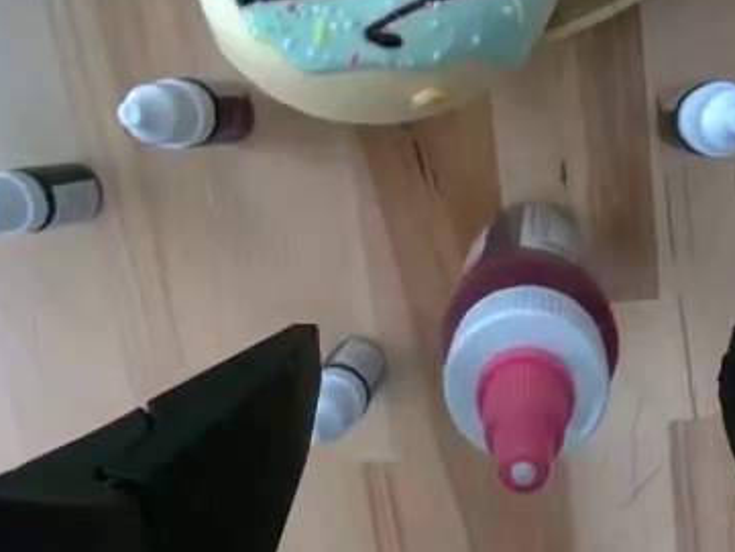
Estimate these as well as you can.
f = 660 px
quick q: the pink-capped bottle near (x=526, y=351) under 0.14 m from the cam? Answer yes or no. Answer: Yes
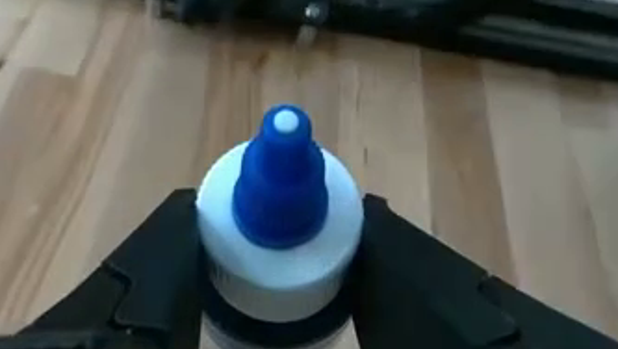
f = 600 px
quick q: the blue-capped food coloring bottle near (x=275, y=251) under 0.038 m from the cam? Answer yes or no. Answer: No
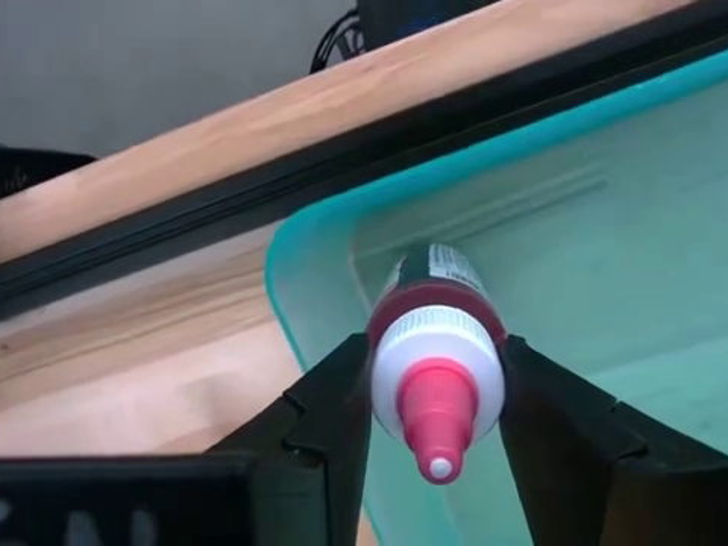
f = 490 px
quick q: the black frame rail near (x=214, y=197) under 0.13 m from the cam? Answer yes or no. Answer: No
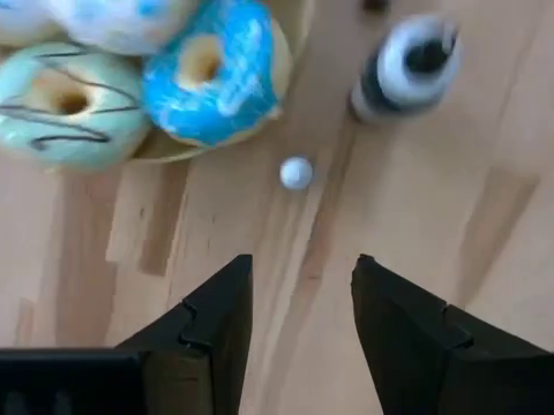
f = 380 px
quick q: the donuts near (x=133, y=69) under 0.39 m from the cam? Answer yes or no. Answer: Yes
